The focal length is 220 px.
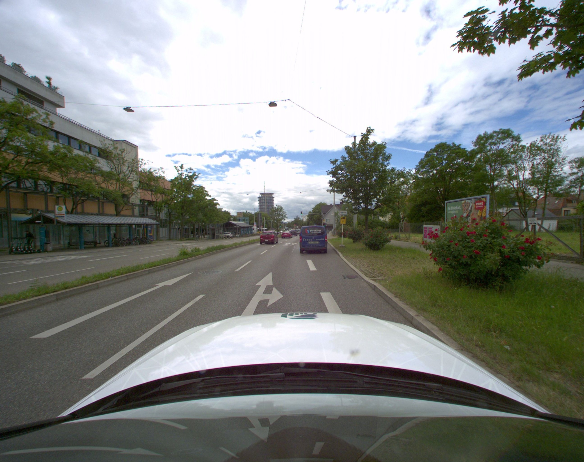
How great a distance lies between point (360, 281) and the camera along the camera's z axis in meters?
6.44

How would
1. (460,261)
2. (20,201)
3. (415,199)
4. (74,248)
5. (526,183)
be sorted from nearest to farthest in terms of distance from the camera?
1. (460,261)
2. (74,248)
3. (20,201)
4. (526,183)
5. (415,199)

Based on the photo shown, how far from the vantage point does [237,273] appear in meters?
7.87

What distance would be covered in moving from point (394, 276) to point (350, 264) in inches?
115

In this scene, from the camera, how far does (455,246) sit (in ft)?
16.1

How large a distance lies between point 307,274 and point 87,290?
19.7 feet

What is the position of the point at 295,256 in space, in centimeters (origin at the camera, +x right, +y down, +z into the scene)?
(-6, 157, 1290)

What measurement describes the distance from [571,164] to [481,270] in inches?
1466

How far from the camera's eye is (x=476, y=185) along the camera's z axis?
29.8 metres

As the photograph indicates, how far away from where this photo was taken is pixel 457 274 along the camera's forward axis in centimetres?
521

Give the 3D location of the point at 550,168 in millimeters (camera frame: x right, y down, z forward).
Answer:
(35457, -8404, 30502)

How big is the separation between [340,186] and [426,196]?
2839 cm

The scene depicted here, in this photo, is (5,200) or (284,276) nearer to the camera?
(284,276)

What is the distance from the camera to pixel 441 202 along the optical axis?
38.9 meters

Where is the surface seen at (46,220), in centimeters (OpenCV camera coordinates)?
(-2262, -85, 1984)

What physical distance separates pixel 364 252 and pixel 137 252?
18.4m

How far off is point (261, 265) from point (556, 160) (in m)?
43.5

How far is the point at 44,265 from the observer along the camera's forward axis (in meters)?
11.8

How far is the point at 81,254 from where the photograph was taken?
18249 mm

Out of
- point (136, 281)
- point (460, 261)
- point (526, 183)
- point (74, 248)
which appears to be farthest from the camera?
point (526, 183)

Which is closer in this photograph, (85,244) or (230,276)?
(230,276)

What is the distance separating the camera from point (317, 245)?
45.6 feet
